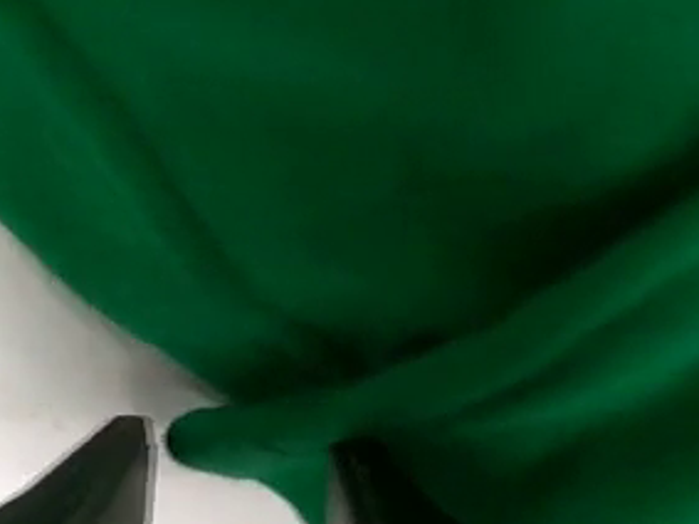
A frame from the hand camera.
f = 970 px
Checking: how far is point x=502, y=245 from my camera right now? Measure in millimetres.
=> ~114 millimetres
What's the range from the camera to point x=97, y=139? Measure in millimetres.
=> ~101 millimetres
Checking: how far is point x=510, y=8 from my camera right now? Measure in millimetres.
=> ~91 millimetres
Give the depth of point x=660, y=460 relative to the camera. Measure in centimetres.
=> ~13.6 centimetres
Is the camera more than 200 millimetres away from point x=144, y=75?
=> no
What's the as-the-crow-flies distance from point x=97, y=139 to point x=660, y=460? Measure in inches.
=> ~3.5 inches
